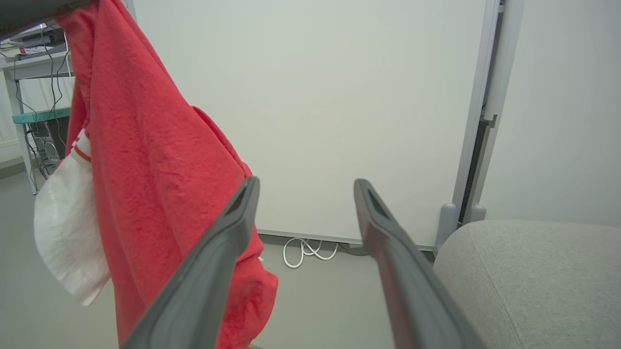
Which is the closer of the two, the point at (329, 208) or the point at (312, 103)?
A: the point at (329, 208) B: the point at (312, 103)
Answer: B
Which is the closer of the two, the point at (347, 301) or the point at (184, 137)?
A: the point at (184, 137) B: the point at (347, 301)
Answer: A
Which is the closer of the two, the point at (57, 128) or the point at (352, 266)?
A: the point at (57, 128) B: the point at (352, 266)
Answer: B
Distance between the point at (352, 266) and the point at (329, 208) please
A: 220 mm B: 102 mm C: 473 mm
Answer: A
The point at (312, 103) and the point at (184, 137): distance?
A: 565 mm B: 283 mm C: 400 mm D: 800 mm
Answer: A
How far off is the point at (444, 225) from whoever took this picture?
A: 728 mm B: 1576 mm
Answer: A
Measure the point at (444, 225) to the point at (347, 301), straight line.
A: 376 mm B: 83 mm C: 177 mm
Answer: A
